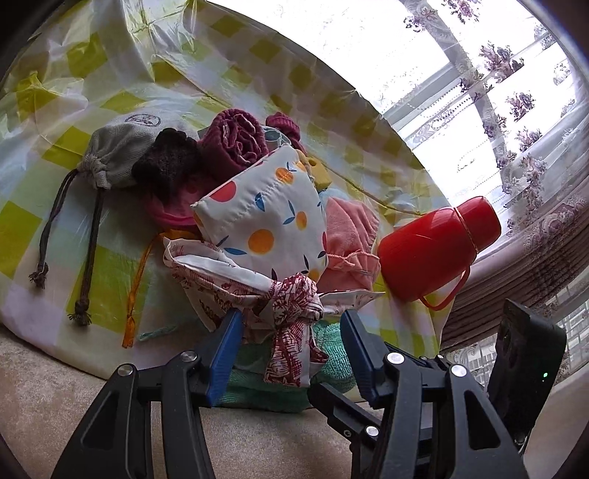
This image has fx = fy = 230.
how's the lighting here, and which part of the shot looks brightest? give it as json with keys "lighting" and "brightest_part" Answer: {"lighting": "daylight coming in from behind, with the foreground darker", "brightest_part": "the curtained window at the upper right"}
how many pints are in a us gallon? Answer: 8 pints
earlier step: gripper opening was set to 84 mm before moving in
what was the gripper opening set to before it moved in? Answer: it was set to 84 mm.
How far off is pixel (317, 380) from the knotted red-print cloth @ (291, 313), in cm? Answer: About 5.1 cm
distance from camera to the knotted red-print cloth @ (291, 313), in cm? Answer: About 12.4 cm
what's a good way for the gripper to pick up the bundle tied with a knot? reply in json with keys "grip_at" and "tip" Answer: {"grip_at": "the knot at the front", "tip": "close gently around the knot and lift slowly so it doesn't come undone"}
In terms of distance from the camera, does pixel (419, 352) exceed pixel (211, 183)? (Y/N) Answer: Y
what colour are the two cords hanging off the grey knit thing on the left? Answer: the cords are dark, pretty much black.
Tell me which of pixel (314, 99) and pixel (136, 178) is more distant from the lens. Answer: Pixel (314, 99)
